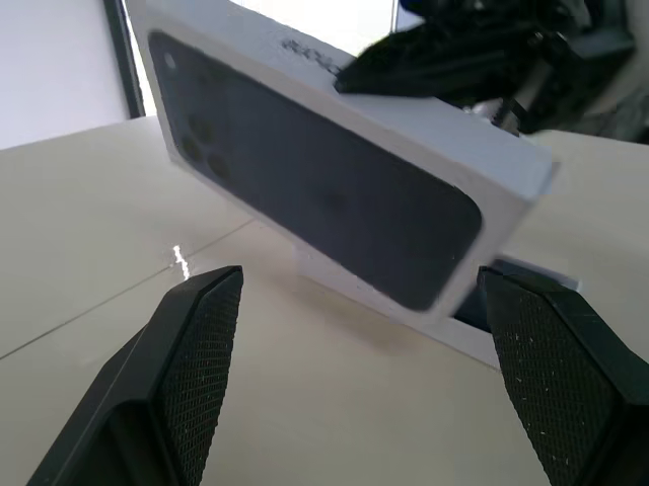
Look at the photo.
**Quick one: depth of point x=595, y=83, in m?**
0.143 m

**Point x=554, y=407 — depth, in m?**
0.070 m

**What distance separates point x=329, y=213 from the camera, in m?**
0.171 m

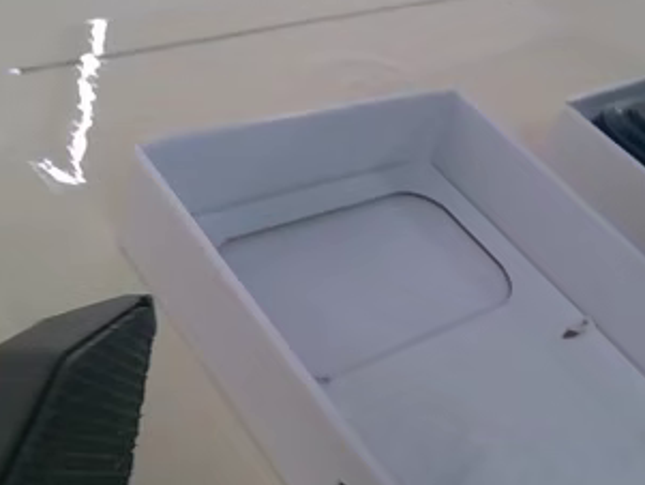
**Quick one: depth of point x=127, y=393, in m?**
0.092 m

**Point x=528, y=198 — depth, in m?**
0.218 m

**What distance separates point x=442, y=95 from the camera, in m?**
0.223 m

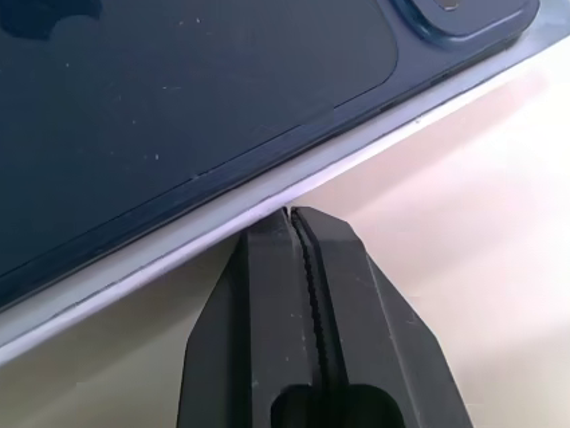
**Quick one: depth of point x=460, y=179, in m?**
0.122 m

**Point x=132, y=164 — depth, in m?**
0.074 m

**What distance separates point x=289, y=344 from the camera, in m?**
0.062 m

